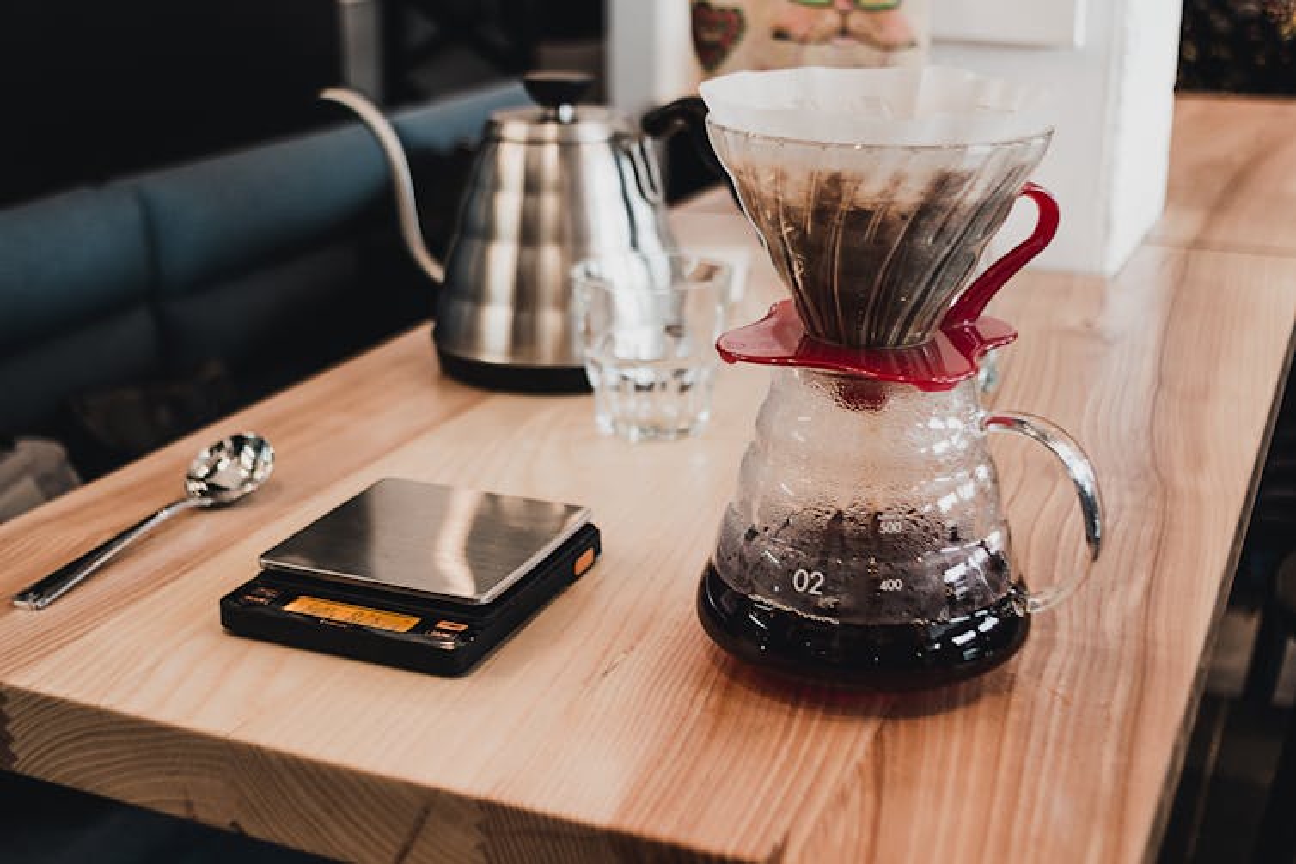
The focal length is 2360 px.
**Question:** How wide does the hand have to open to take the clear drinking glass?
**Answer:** 8.2 cm

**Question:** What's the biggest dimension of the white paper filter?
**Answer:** 12.0 cm

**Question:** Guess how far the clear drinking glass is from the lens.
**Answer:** 105.5 cm

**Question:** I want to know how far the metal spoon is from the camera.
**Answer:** 96.2 cm

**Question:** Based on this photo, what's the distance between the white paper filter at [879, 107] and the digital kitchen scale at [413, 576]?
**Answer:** 23.8 cm

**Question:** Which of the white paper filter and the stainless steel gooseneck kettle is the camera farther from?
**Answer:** The stainless steel gooseneck kettle

